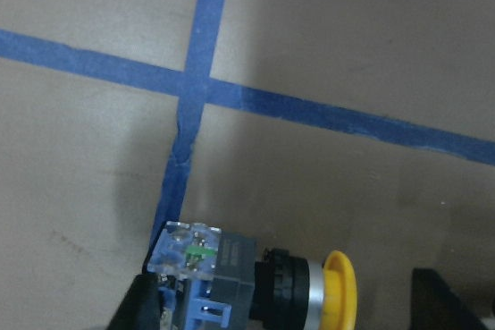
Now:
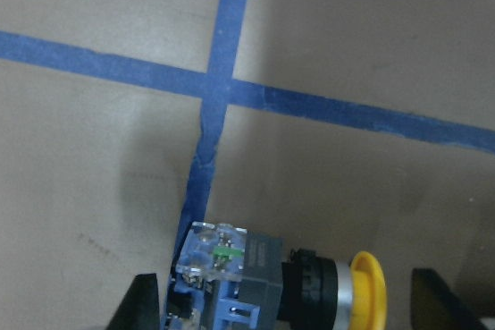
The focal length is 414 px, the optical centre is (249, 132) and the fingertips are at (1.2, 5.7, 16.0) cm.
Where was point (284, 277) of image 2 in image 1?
[256, 276]
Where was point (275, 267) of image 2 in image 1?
[248, 267]
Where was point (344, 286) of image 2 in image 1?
[316, 285]
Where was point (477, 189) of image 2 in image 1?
[448, 192]
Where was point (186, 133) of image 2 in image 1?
[162, 131]
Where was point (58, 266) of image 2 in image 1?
[30, 263]
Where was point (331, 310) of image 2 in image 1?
[302, 309]
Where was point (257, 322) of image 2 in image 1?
[229, 321]
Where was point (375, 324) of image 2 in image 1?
[346, 322]
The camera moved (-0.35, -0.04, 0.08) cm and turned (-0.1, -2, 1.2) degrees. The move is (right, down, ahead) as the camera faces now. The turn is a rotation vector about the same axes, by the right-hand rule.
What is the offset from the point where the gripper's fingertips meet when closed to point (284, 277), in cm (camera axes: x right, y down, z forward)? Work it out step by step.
Match in image 1: (256, 276)
Lens distortion: small, but the shift is too small to rely on once the turn is undone
Depth by eye ≈ 15.2 cm
Right of the camera = (x − centre x) × depth / focal length = (284 − 249) × 15.2 / 414 = 1.3 cm
Down from the camera = (y − centre y) × depth / focal length = (277 − 132) × 15.2 / 414 = 5.3 cm
Offset = (right, down, depth) − fingertips = (1.3, 5.3, 15.2) − (1.2, 5.7, 16.0) = (0.1, -0.4, -0.8) cm
Is that point where the fingertips would close? yes
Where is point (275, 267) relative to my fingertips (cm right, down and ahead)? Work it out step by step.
Match in image 1: (248, 267)
Lens distortion: small
Without the rotation = (248, 267) rotated by (0.1, 2, -1.2) degrees = (265, 266)
Parallax in x = 265 − 275 = -10 px
Pixels from centre = 265 − 249 = 16 px
Depth = (focal length × move right − pixels from centre × move ahead) / parallax = (414 × (-0.35) − 16 × 0.08) / (-10) = (-144.9 − 1.28) / (-10) = -146.18 / (-10) = 14.6 cm
Right of the camera = (x − centre x) × depth / focal length = (275 − 249) × 14.6 / 414 = 0.9 cm
Down from the camera = (y − centre y) × depth / focal length = (267 − 132) × 14.6 / 414 = 4.8 cm
Offset = (right, down, depth) − fingertips = (0.9, 4.8, 14.6) − (1.2, 5.7, 16.0) = (-0.3, -0.9, -1.4) cm
Is that point where the fingertips would close? maybe
